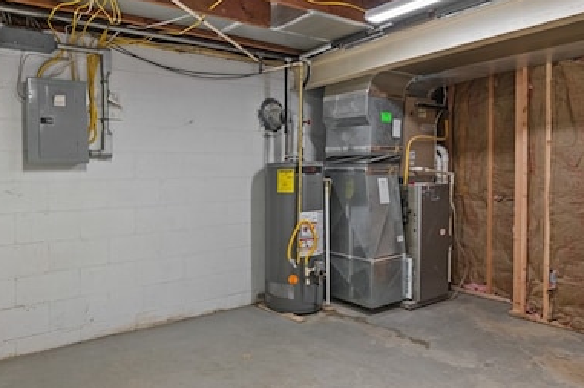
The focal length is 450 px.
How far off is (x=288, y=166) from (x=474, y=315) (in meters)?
2.09

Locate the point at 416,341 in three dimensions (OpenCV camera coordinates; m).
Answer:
(0.91, 1.10, 3.48)

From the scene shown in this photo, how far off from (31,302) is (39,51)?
1.79 meters

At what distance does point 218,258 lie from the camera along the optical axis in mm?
4090

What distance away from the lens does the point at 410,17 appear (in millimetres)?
3337

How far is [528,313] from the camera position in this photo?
4.13 meters

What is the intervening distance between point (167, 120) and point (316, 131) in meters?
1.71

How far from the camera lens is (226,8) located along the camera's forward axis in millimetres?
3120

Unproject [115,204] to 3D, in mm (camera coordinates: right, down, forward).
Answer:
(-1410, 84, 3454)

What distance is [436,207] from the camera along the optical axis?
177 inches

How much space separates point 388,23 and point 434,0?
0.68 m

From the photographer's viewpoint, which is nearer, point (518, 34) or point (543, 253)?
point (518, 34)

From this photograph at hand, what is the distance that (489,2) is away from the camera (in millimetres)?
2892

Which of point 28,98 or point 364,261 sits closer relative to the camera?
point 28,98

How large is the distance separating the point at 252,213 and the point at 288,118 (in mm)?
1028

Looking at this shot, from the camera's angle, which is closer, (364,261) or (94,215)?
(94,215)

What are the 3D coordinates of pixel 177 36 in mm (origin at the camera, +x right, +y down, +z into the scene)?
(-943, -1286, 3543)

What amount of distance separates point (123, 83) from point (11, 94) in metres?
0.81

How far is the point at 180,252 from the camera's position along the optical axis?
12.6ft

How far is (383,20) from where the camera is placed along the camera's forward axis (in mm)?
3208

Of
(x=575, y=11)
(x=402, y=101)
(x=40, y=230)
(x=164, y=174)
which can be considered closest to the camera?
(x=575, y=11)

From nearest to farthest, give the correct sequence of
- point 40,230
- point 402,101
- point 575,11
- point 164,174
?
point 575,11 → point 40,230 → point 164,174 → point 402,101

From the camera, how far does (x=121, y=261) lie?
350 centimetres
